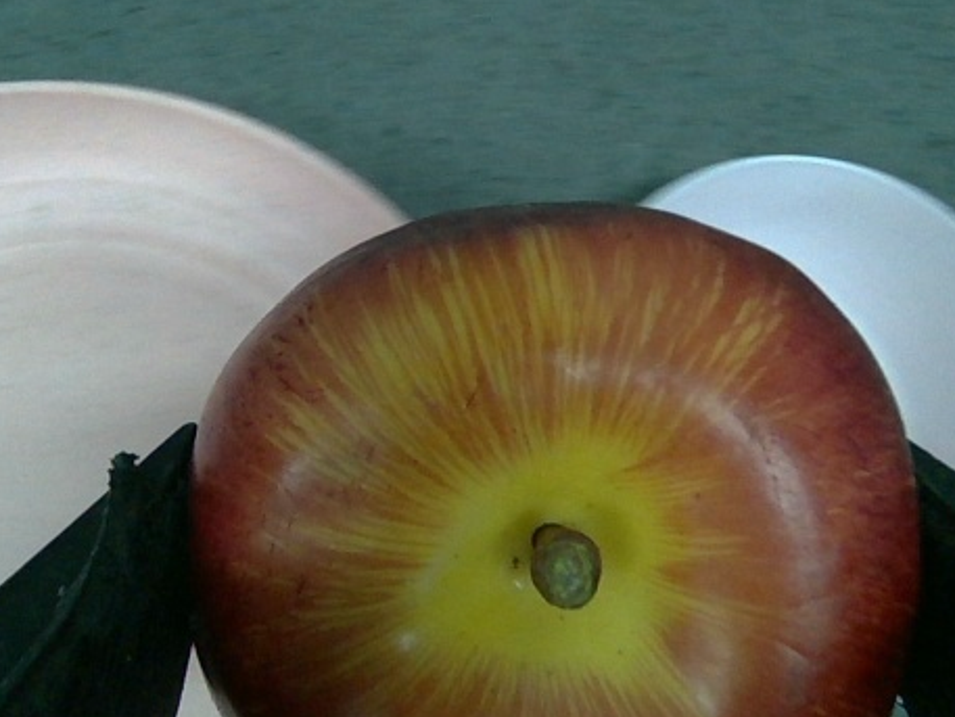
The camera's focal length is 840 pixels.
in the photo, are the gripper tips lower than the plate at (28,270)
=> Yes
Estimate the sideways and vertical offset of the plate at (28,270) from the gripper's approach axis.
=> Left by 111 mm, then down by 25 mm
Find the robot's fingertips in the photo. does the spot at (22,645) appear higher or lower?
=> Lower
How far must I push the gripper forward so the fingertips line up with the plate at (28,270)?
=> 97 mm
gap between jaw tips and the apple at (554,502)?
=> 30 mm
